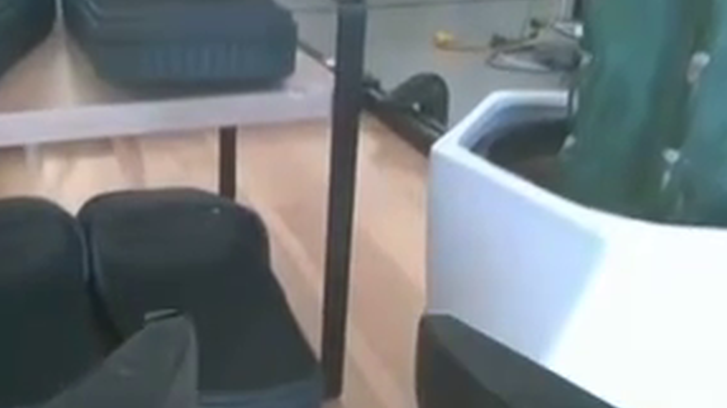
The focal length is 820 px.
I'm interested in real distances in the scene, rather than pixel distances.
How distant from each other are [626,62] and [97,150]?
0.537 metres

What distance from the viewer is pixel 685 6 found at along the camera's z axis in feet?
0.858

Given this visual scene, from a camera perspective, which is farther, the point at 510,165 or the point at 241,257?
the point at 241,257

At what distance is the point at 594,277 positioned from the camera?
9.63 inches

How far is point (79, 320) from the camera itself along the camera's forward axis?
386 mm

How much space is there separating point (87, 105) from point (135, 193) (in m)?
0.207

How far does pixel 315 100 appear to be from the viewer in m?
0.324

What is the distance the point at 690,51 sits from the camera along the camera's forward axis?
0.863 feet

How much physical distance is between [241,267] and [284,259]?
90 millimetres

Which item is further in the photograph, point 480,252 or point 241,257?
point 241,257

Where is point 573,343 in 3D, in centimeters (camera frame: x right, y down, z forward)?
(6.1, 4.2, 25.9)

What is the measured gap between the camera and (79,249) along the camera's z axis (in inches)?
16.99

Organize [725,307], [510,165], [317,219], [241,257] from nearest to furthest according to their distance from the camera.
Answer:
1. [725,307]
2. [510,165]
3. [241,257]
4. [317,219]

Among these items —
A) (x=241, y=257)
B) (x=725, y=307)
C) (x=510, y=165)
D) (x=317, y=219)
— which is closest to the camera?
(x=725, y=307)

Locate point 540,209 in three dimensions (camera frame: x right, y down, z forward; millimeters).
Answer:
(50, 2, 254)

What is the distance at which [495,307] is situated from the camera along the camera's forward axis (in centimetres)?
28.0

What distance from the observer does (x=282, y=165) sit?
0.694 meters

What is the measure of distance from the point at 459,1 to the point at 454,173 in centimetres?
427.7

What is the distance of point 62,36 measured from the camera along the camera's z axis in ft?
1.195

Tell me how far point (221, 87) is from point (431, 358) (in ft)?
0.735

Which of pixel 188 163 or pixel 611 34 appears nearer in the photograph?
pixel 611 34

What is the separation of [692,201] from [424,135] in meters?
0.441

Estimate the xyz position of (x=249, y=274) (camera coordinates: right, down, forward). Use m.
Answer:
(-0.062, 0.038, 0.438)
